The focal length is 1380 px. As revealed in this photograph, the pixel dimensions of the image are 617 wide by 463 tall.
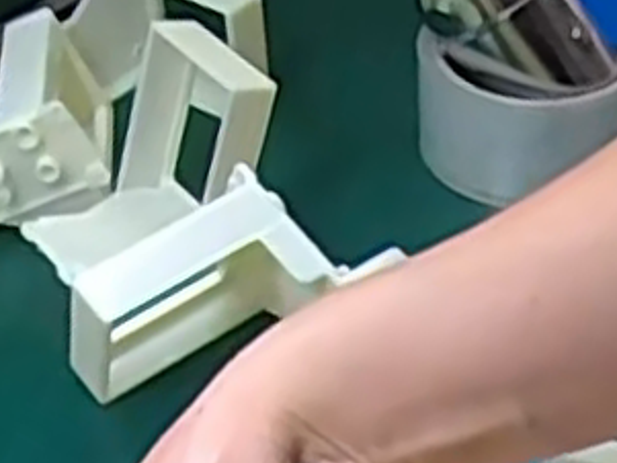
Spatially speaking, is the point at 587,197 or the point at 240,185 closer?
the point at 587,197

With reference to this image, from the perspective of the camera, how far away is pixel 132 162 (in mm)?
557

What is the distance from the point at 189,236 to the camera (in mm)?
450

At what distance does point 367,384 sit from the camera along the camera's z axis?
30.1 centimetres

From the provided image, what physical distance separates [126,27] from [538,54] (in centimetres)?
18.8

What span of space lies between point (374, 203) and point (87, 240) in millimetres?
135

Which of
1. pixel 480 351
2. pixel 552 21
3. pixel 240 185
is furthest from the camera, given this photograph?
pixel 552 21

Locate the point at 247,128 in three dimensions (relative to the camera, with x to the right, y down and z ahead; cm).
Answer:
(-2.2, -3.6, 48.6)

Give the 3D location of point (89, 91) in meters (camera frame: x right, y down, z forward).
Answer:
(-0.093, -0.059, 0.586)

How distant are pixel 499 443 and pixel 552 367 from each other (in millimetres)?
22

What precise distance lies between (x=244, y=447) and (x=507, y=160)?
265 mm

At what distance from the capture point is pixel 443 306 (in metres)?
0.302

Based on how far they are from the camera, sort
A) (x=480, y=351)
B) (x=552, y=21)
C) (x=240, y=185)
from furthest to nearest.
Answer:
(x=552, y=21) → (x=240, y=185) → (x=480, y=351)

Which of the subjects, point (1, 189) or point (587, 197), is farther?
point (1, 189)

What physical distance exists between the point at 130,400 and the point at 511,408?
205 mm

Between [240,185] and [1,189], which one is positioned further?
[1,189]

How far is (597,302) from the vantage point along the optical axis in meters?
0.294

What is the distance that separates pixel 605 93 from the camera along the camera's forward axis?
0.515 meters

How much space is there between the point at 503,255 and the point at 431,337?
0.024m

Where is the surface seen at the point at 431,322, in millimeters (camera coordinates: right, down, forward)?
(27, 20, 302)

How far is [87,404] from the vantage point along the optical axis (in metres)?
0.470

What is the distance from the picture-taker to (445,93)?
54.1cm

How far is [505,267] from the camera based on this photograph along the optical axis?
0.987ft
